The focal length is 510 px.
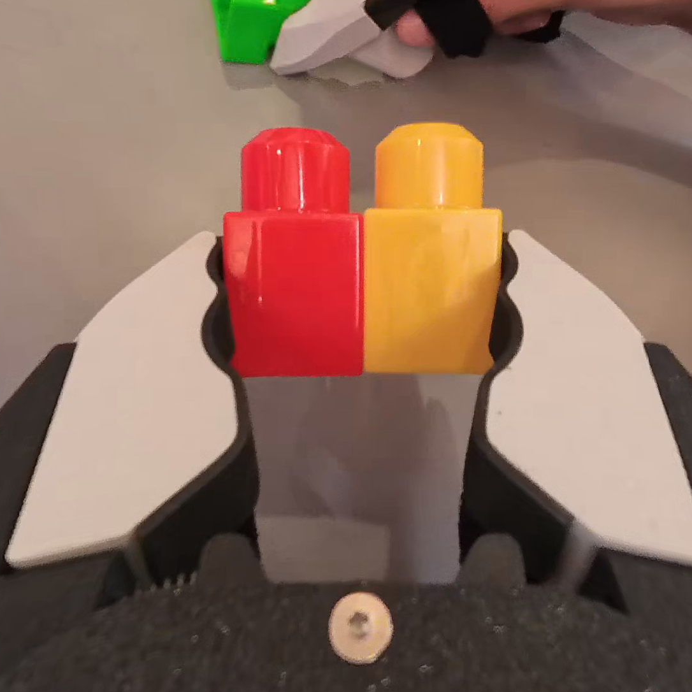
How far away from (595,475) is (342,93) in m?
0.206

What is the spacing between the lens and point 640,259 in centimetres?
23.2

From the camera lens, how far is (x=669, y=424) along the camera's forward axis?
7.4 centimetres

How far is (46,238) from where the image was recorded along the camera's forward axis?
18.1cm

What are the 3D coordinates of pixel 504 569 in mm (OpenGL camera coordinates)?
(18, -24, -60)

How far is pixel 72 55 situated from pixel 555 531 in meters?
0.239

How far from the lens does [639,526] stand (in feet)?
0.210

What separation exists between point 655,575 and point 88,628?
59mm

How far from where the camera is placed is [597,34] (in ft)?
0.875

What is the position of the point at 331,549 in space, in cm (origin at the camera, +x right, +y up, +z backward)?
(-0.4, -6.3, -17.7)

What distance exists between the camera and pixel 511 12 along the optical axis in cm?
19.2

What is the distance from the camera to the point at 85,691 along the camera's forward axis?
51 mm

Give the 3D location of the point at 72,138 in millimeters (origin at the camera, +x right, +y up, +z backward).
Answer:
(-104, 81, -191)

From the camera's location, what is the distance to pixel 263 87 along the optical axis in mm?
214

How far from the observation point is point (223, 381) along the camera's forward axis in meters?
0.084
